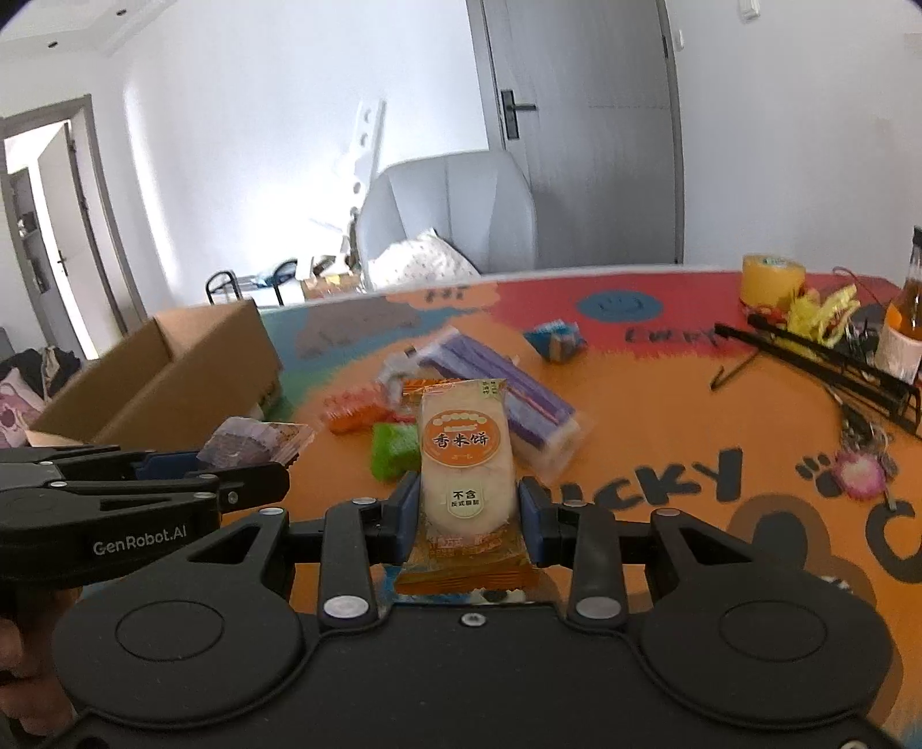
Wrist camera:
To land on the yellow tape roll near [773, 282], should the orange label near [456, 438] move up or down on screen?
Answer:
up
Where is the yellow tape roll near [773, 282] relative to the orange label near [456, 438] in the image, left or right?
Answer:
right
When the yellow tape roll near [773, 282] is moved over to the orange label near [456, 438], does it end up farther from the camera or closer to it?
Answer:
closer
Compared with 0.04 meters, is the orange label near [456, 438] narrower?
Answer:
yes
